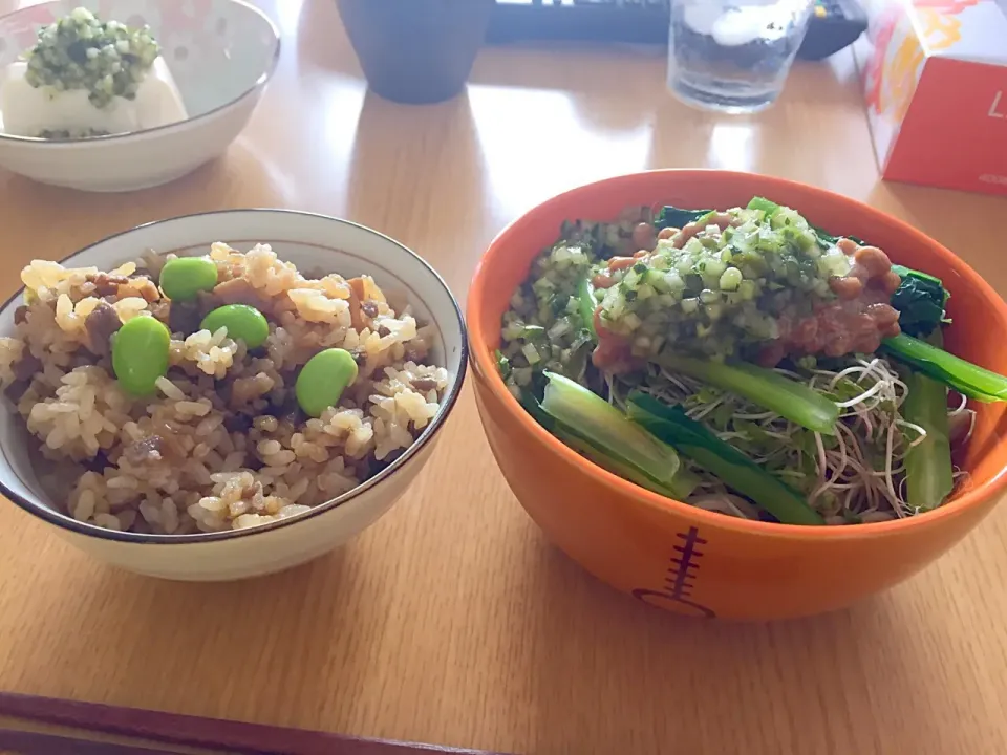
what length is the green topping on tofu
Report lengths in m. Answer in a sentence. My estimate is 0.046 m.
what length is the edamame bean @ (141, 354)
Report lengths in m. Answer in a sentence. My estimate is 0.020 m.
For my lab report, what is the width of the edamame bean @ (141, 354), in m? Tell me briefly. Probably around 0.013 m.
